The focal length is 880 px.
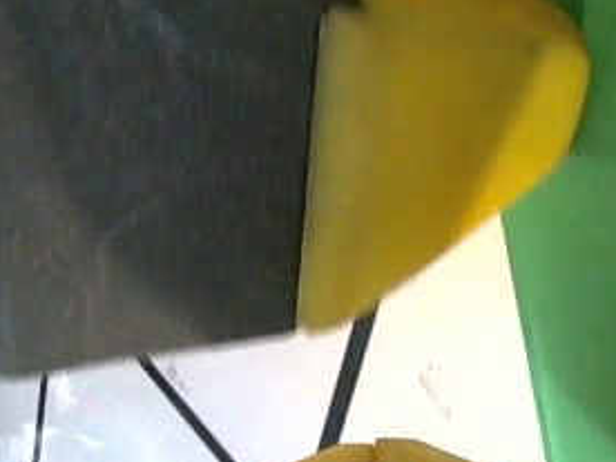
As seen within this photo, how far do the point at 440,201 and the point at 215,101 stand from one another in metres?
0.026

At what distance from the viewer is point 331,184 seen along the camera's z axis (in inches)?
3.08

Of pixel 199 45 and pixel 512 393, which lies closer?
pixel 199 45

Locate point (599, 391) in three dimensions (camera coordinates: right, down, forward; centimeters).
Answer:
(3.5, 1.9, 10.6)

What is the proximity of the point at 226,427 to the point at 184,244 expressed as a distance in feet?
0.322

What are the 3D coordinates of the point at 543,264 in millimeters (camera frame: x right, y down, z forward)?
(29, 4, 109)

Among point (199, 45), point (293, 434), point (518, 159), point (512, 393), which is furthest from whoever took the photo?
point (293, 434)

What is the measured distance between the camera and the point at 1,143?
78 millimetres

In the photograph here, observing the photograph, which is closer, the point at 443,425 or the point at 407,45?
the point at 407,45

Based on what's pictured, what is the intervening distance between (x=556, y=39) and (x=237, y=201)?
0.037 metres

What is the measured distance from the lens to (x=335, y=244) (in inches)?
3.23

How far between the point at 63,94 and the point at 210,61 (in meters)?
0.013

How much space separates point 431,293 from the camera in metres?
0.124

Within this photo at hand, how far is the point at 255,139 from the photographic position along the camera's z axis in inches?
2.99

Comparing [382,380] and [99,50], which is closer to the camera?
[99,50]

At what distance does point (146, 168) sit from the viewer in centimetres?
7.8

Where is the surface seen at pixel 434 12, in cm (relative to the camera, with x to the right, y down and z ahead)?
(1.2, -2.0, 7.9)

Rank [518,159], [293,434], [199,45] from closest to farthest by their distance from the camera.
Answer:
[199,45] → [518,159] → [293,434]

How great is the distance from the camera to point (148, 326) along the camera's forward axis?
0.293ft

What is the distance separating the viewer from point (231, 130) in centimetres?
7.6

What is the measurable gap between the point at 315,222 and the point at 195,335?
0.019 metres

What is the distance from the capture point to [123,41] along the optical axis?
0.071m
